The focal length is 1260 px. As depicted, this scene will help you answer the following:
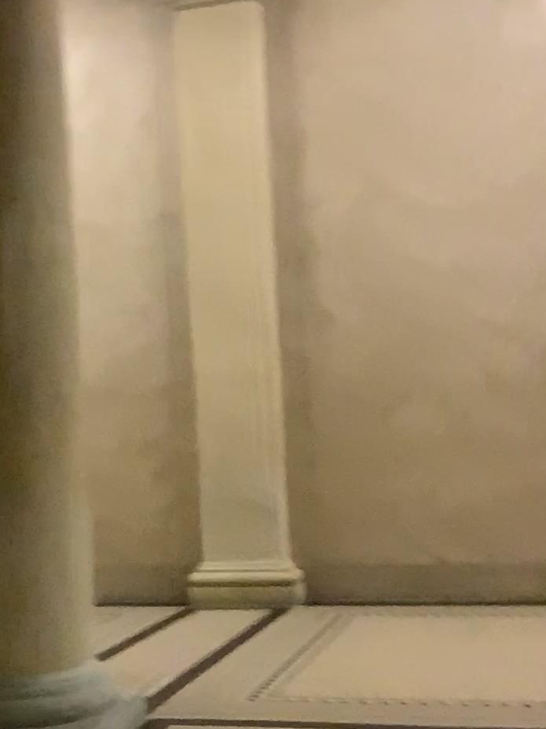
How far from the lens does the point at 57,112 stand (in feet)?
15.1

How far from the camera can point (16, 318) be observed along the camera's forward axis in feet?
14.6

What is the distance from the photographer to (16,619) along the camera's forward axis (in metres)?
4.43

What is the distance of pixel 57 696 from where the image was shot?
4418 millimetres

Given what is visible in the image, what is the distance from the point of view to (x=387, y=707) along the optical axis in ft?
15.7
